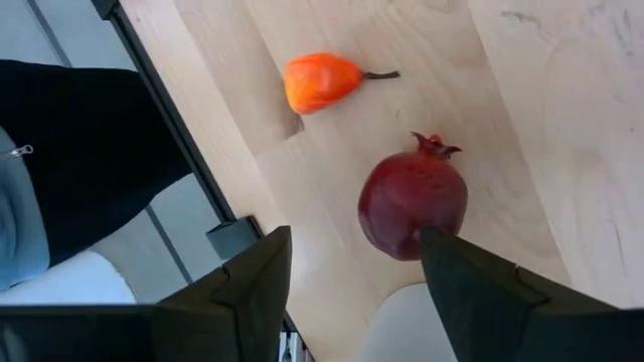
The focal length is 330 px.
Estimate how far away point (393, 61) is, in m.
0.141
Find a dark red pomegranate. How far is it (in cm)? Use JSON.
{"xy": [413, 202], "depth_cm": 12.1}
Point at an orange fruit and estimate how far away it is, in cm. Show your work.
Position in the image: (314, 81)
Opposite edges: (329, 53), (347, 96)
Apparent size = sqrt((347 - 329)**2 + (96 - 53)**2) = 47 px
Actual size ~ 2.0 cm
Distance from the camera = focal length * actual size / apparent size = 330 * 2.0 / 47 = 14.0 cm
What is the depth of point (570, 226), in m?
0.131
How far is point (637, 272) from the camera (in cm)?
12.6
